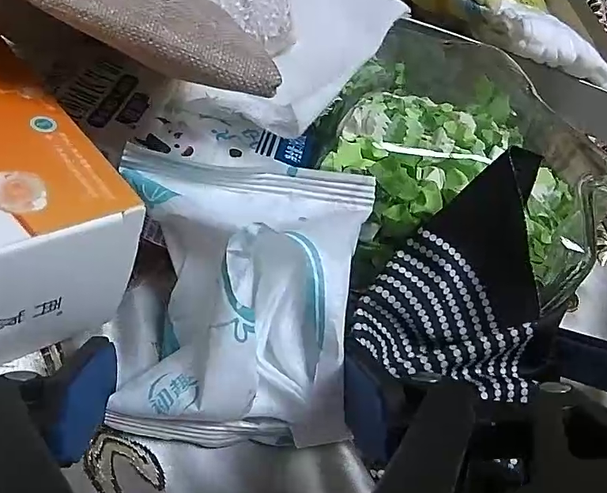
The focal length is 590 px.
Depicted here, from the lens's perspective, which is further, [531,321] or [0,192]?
[531,321]

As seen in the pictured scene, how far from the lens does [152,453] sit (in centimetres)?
14.7

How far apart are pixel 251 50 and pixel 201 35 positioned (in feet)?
0.046

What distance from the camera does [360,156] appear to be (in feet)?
0.665

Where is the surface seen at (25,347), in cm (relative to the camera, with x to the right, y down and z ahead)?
(-6.7, 2.6, 13.2)

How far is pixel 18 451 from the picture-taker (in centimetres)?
7.1

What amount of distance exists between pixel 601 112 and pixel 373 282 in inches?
8.91

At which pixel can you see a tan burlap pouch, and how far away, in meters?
(73, 13), 0.120 meters

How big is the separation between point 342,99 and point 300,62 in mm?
21

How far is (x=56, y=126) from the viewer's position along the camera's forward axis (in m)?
0.139

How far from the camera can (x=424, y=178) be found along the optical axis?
0.207m

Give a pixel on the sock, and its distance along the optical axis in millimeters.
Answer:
(445,315), 197 millimeters

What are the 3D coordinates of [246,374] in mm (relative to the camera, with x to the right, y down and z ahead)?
(-14, 32, 143)

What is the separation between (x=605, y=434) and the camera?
3.30 inches

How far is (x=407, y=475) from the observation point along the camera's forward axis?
0.242 ft

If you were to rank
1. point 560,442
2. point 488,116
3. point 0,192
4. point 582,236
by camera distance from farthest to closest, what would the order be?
point 488,116
point 582,236
point 0,192
point 560,442

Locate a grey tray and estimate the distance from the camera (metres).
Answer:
(588, 91), 0.315 metres

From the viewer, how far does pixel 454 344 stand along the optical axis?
195mm

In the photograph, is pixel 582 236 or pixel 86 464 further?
pixel 582 236

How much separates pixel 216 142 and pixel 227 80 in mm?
63
